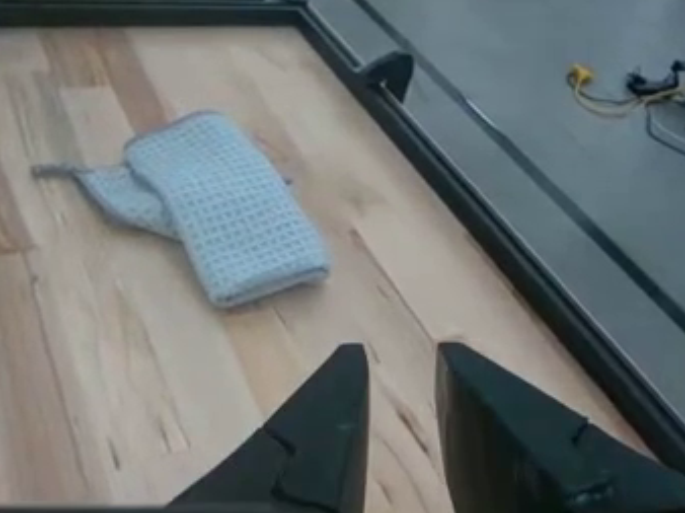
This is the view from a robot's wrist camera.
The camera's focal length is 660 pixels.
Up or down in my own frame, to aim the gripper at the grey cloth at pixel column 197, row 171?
Down.
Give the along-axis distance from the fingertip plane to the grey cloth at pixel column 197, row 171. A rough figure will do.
~356 millimetres.
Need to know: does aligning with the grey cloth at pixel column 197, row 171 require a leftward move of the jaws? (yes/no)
Yes.
